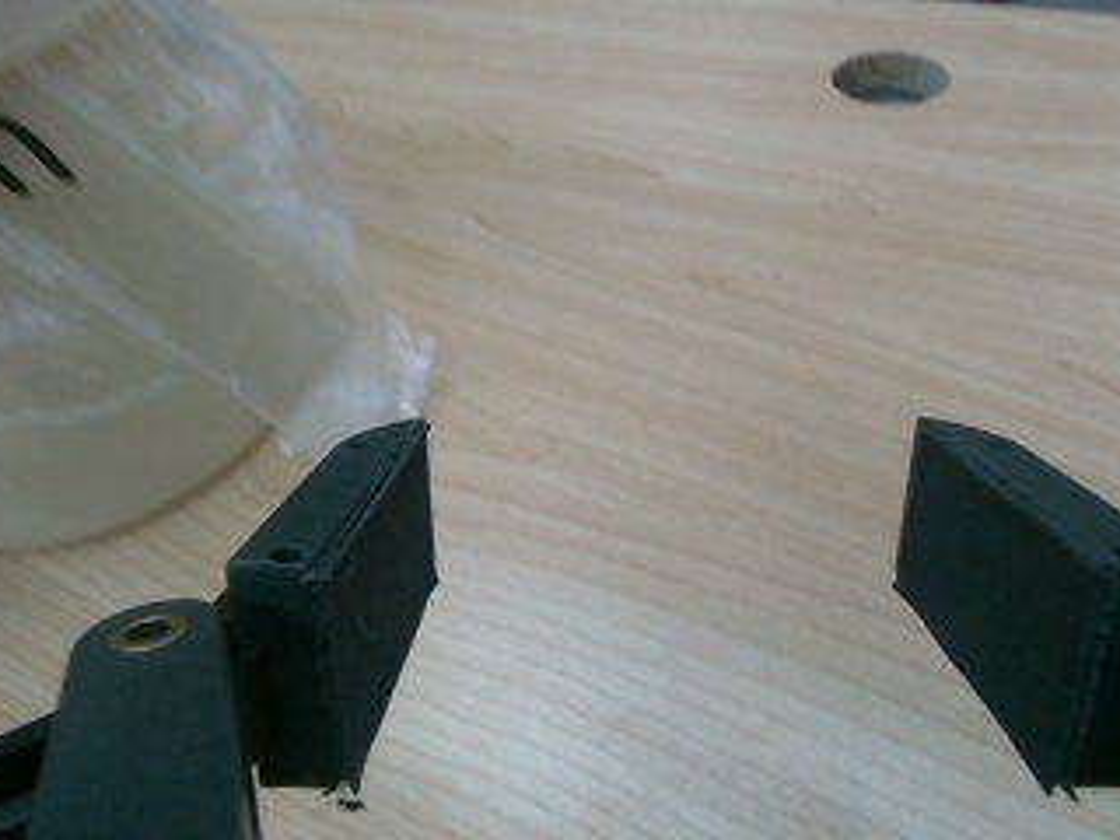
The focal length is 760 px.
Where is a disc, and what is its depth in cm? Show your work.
Pixel: (887, 75)
Edge pixels: (831, 77), (946, 77)
Size in the image = 946 - 831 = 115 px
Physical size ~ 4.8 cm
Distance from the camera = focal length * physical size / size in the image = 760 * 4.8 / 115 = 31.7 cm
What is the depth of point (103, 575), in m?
0.210
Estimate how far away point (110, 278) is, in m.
0.164
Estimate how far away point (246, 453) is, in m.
0.231
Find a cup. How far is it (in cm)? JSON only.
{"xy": [57, 330], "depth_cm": 16.3}
